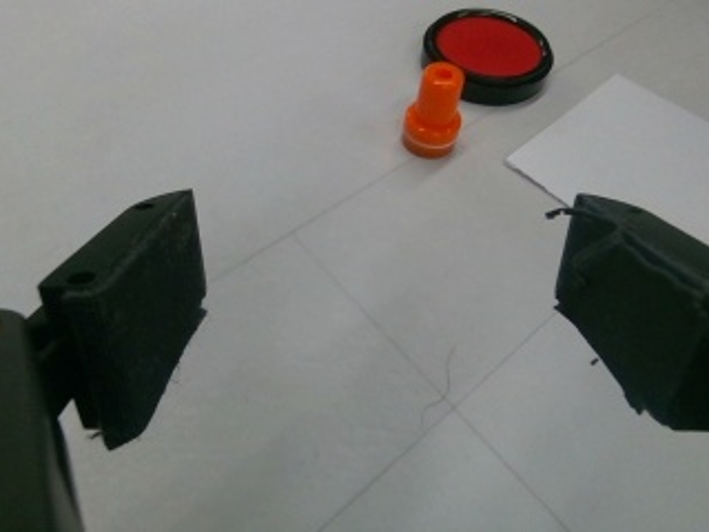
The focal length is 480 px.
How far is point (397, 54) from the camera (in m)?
0.266
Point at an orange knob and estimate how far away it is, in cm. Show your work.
Location: (433, 116)
Endpoints: (428, 157), (438, 62)
Apparent size = sqrt((438 - 428)^2 + (157 - 62)^2) = 96 px
Actual size ≈ 4.0 cm
Distance = focal length * actual size / apparent size = 480 * 4.0 / 96 = 20.0 cm
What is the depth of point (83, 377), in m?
0.074
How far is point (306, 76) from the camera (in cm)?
25.1
